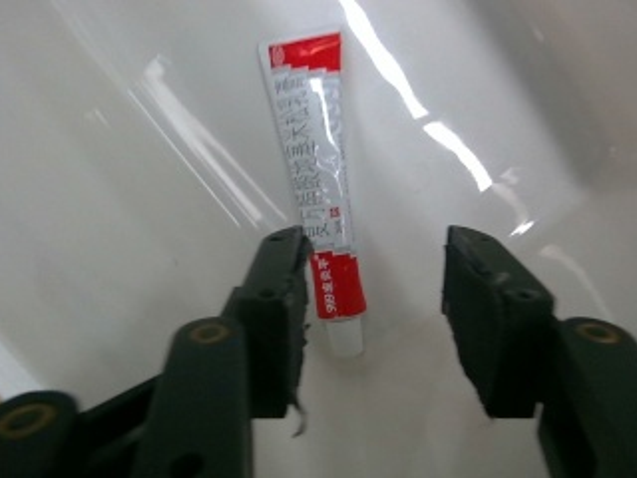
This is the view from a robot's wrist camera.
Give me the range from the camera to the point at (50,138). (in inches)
7.6
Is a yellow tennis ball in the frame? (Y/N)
N
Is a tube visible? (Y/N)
Y
